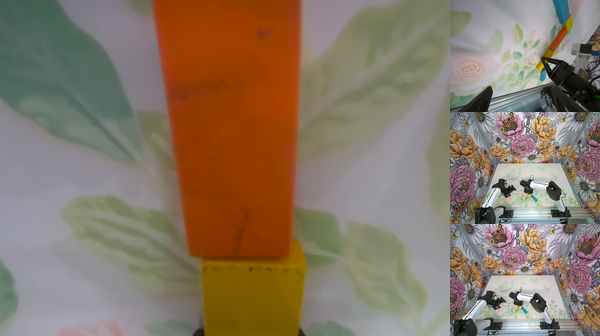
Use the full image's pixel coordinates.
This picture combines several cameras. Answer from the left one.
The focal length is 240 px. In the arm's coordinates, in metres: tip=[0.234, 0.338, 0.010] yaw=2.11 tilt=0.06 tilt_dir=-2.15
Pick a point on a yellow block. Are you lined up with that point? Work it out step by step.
Yellow block: pixel (253, 311)
Spot straight below the gripper: (251, 332)
Offset right in the image: about 0.001 m
Offset up in the image: about 0.025 m
Image right, in the arm's axes = (cos(yaw), sin(yaw)) = (cos(2.11), sin(2.11)) = (-0.513, 0.858)
Image up, in the arm's axes = (-sin(yaw), cos(yaw)) = (-0.858, -0.513)
Move = offset right * image right + offset up * image up = 0.001 * (-0.513, 0.858) + 0.025 * (-0.858, -0.513) = (-0.022, -0.012) m
Target = tip + move = (0.234, 0.338) + (-0.022, -0.012) = (0.212, 0.326) m
Length of the move = sqrt((-0.022)^2 + (-0.012)^2) = 0.025 m
Lined up (within 0.02 m)? 0.025 >= 0.02, so no
